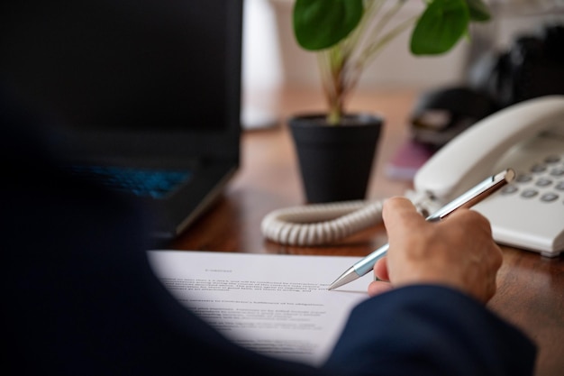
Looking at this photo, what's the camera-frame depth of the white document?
Close to 71.0 centimeters.
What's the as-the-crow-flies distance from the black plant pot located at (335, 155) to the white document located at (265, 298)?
It's about 31.2 centimeters.
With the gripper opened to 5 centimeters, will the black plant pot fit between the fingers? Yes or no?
No.
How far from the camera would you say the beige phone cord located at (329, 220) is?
It's roughly 95.8 centimeters from the lens.
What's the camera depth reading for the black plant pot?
Approximately 98.8 centimeters.
